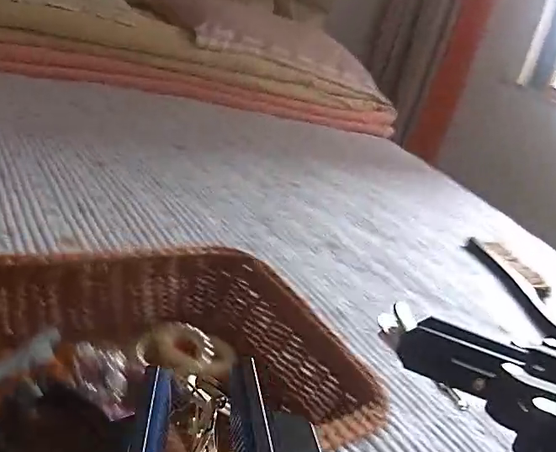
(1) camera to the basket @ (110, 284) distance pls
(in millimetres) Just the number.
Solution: 345
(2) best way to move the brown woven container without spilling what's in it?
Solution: Grip it securely by the rim, keep it level and move it slowly.
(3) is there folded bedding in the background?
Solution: Yes, there's a stack of folded bedding at the back.
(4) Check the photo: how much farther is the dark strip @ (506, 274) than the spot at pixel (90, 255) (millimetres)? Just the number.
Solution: 519
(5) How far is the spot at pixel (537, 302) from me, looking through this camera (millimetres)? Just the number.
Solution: 759
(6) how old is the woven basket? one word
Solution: Unknown
